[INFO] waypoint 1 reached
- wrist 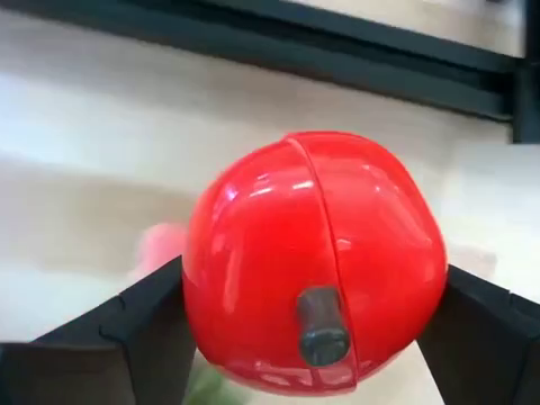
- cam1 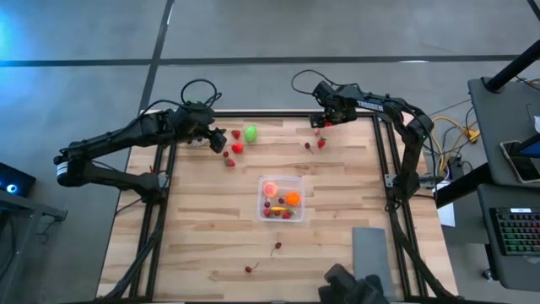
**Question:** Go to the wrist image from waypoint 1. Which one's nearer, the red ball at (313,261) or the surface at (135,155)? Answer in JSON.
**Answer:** {"result": "red ball at (313,261)"}

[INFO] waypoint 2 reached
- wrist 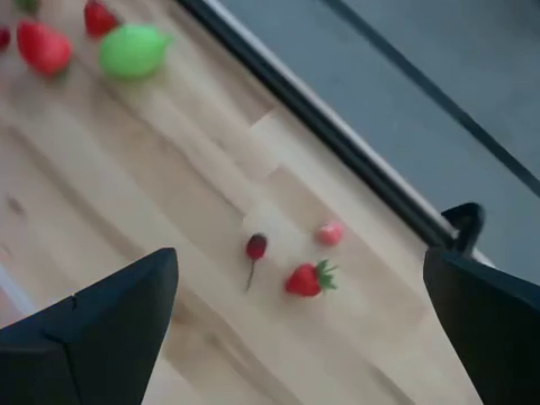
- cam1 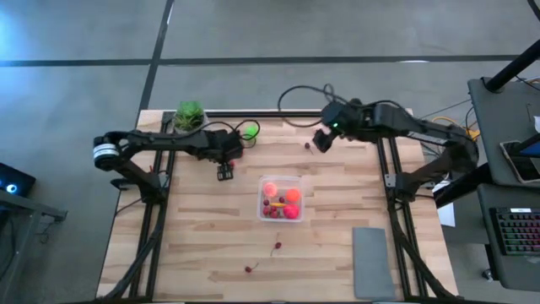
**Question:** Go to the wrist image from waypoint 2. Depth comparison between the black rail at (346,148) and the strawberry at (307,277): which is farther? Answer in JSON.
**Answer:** {"result": "black rail"}

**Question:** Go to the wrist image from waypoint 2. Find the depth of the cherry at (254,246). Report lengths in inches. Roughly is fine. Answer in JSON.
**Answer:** {"result_in": 14}

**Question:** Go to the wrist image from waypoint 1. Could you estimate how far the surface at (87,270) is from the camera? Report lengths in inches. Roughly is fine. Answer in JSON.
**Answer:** {"result_in": 6}

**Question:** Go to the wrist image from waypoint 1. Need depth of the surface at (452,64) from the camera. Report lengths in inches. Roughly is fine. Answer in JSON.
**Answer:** {"result_in": 5}

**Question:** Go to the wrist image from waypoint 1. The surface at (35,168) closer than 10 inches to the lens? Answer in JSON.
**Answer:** {"result": true}

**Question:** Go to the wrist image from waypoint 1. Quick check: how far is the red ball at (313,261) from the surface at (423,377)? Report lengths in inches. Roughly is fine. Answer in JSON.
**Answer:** {"result_in": 5}

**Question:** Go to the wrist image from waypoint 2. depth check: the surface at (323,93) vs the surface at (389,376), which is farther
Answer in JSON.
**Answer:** {"result": "surface at (323,93)"}

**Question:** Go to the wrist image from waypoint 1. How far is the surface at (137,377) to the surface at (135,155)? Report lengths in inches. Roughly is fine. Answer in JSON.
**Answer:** {"result_in": 4}

